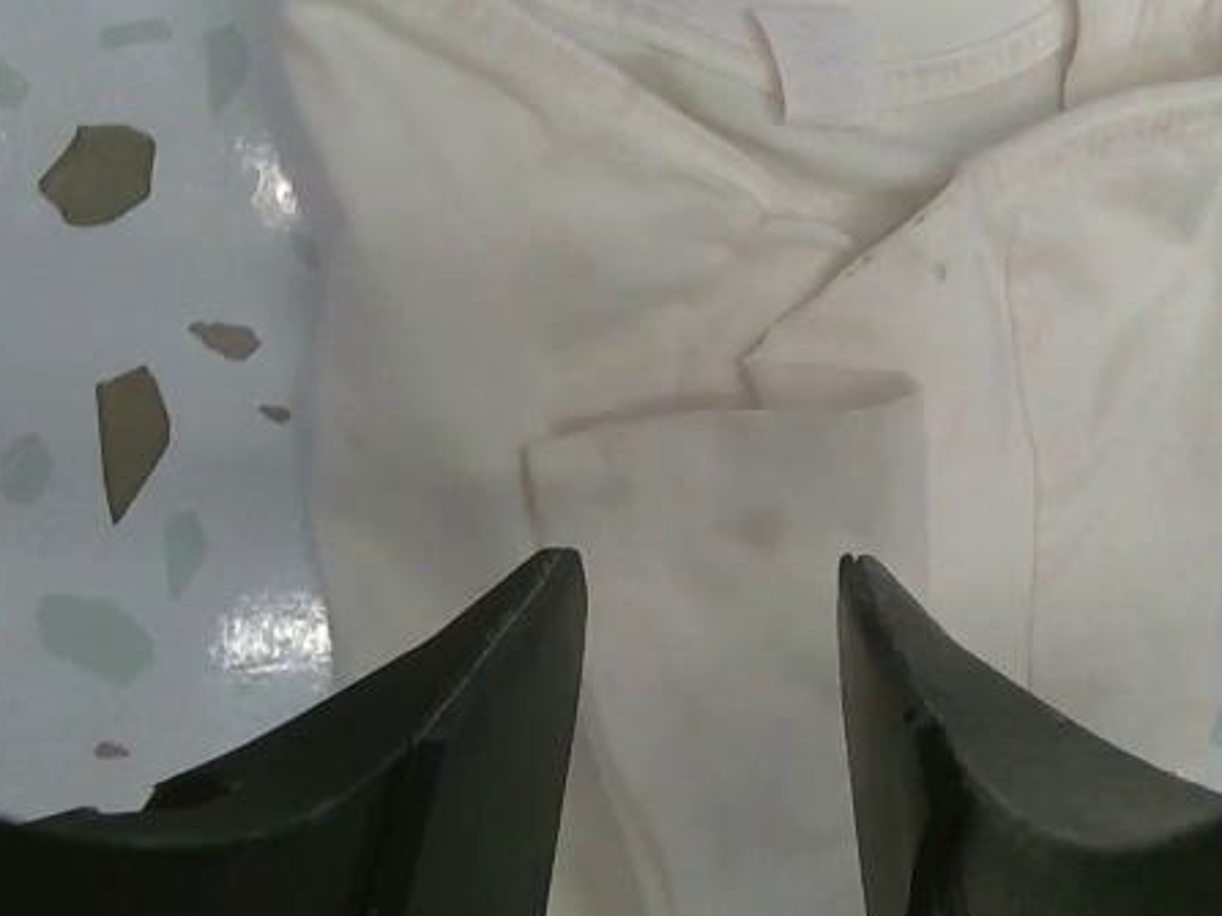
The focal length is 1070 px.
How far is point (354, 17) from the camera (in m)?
0.19
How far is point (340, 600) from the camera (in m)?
0.20
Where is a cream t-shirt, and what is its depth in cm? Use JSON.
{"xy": [739, 277], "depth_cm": 23.5}
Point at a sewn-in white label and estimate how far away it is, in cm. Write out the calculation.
Location: (832, 86)
Opposite edges: (805, 7), (841, 128)
Size in the image = √((841 − 805)² + (128 − 7)²) = 126 px
Actual size ≈ 2.7 cm
Depth = focal length × actual size ÷ size in the image = 1070 × 2.7 ÷ 126 = 22.9 cm
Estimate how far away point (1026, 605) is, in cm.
29.1
